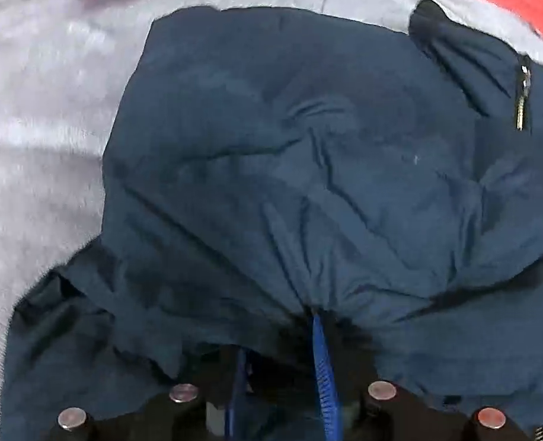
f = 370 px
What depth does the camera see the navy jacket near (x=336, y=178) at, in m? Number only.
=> 0.125
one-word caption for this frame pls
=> Jacket
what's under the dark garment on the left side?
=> a shiny grey surface
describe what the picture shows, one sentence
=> A close-up of a crumpled dark navy garment lying on a shiny grey surface, with a bit of red in the top right corner.
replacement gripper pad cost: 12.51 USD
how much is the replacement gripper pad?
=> The replacement gripper pad costs 12.51 USD.
